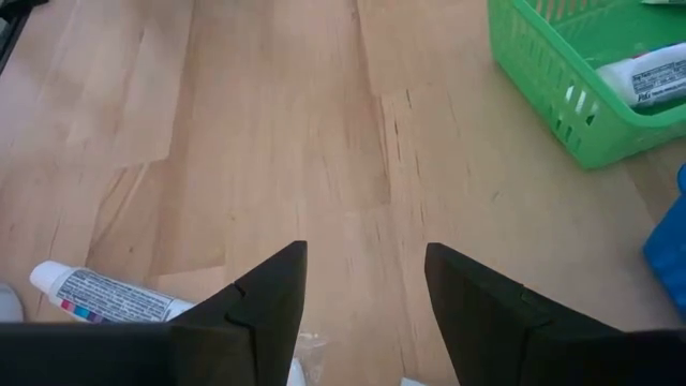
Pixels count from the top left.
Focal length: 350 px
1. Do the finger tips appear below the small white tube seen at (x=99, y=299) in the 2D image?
No.
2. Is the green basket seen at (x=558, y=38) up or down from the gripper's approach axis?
For pointing at the green basket seen at (x=558, y=38), the required vertical shift in the tool frame is up.
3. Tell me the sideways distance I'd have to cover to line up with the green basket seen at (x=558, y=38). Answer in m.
Looks like 0.073 meters to the right.
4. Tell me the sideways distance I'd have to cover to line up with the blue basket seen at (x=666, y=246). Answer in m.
Looks like 0.108 meters to the right.
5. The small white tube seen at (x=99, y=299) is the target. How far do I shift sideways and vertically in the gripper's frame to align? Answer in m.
It's 0.132 meters to the left and 0.055 meters down in the gripper's frame.
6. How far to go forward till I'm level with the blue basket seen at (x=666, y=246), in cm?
1.6 centimeters along the approach axis.
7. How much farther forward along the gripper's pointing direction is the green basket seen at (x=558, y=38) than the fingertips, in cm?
4.9 centimeters more.
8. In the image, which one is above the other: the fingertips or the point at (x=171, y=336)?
In the image, the fingertips are above the point at (x=171, y=336).
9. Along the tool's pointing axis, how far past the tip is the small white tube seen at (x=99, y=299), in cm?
4.8 centimeters forward.
